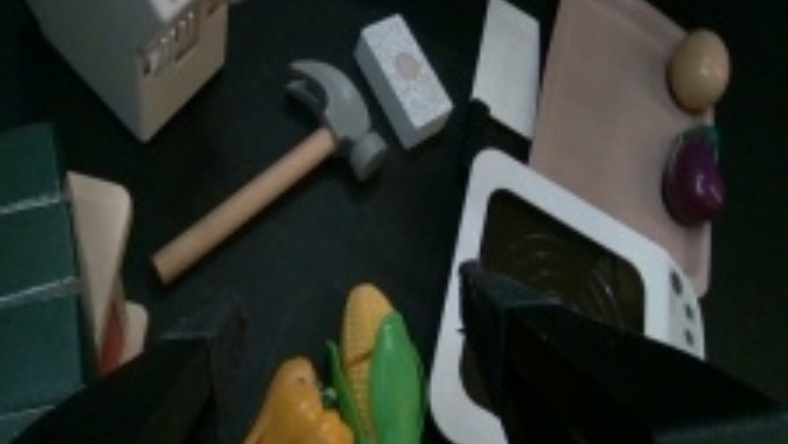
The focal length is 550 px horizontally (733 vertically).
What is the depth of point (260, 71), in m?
0.380
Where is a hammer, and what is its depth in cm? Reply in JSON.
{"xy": [327, 89], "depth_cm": 35.7}
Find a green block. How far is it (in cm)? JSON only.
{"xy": [36, 354], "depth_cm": 14.6}
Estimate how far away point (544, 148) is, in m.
0.411
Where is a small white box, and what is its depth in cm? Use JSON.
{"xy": [390, 61], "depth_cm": 38.6}
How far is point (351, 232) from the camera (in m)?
0.351
